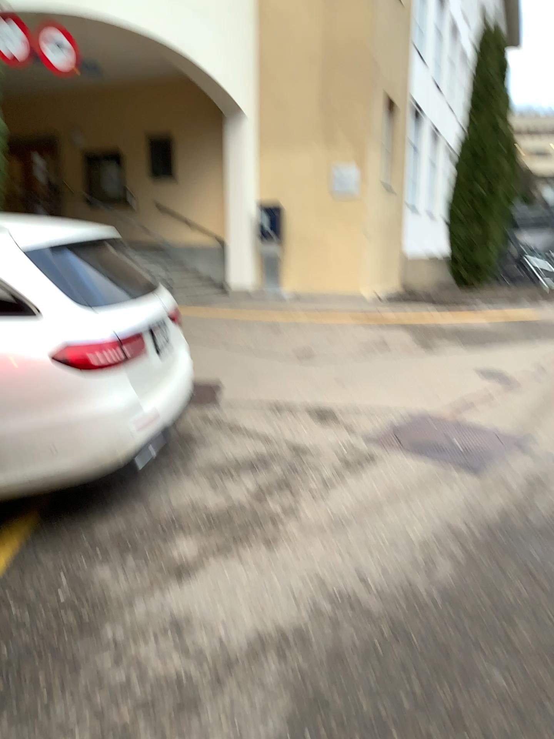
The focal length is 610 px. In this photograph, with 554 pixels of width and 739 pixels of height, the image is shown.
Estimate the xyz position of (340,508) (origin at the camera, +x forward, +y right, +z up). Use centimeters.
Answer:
(316, 33, -76)

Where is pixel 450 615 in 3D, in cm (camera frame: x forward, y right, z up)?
(227, 65, -94)

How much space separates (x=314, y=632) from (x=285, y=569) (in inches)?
16.2

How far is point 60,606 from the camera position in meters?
2.33

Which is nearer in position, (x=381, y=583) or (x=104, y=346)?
(x=381, y=583)

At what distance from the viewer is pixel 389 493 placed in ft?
11.0

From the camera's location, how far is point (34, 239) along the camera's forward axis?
8.95ft

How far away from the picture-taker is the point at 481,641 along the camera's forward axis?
217 centimetres

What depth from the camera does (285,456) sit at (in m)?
3.76

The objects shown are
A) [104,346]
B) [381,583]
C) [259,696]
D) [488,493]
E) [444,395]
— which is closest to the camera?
[259,696]

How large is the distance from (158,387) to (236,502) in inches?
28.3

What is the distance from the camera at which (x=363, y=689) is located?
1928 mm

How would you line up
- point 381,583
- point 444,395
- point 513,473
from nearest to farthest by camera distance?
point 381,583 → point 513,473 → point 444,395

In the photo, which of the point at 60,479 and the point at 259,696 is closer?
the point at 259,696

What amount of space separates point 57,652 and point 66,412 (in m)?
0.93

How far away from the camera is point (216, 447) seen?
151 inches

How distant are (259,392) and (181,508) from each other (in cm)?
182

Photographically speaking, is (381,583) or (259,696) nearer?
(259,696)

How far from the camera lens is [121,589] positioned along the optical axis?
8.00 feet

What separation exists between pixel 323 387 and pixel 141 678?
3.18 m

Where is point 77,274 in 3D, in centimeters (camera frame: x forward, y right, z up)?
(273, -88, 39)

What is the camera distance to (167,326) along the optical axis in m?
3.44

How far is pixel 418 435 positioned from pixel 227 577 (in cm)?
194
